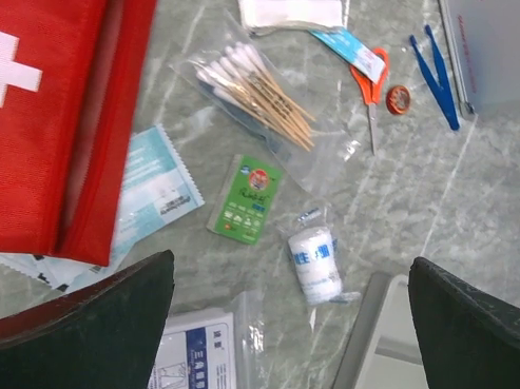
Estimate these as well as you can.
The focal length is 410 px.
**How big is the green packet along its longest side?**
~5.7 centimetres

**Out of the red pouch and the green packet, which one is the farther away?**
the green packet

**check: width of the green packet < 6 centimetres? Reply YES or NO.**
YES

